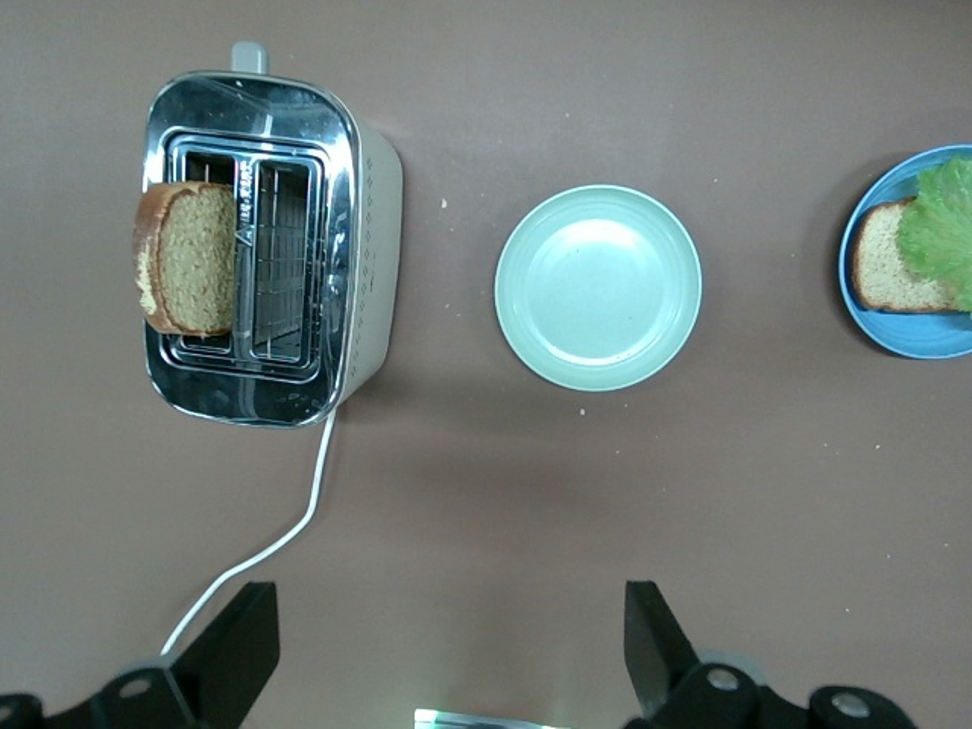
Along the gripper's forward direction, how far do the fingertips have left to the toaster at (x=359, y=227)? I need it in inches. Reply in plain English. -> The along-axis distance from the fingertips to the toaster at (x=359, y=227) works out to 10 in.
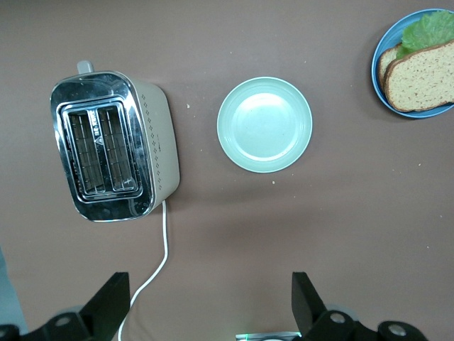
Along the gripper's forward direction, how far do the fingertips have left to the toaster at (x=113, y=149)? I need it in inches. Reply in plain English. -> The along-axis distance from the fingertips to the toaster at (x=113, y=149) works out to 12 in.
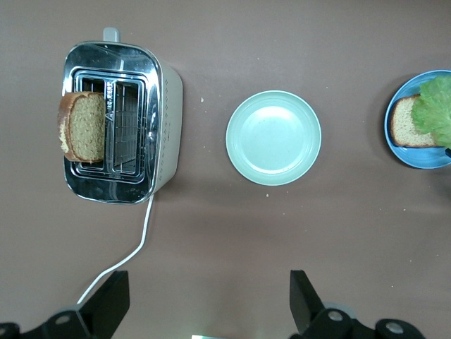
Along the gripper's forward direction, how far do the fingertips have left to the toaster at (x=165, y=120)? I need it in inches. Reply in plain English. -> The along-axis distance from the fingertips to the toaster at (x=165, y=120) works out to 12 in.
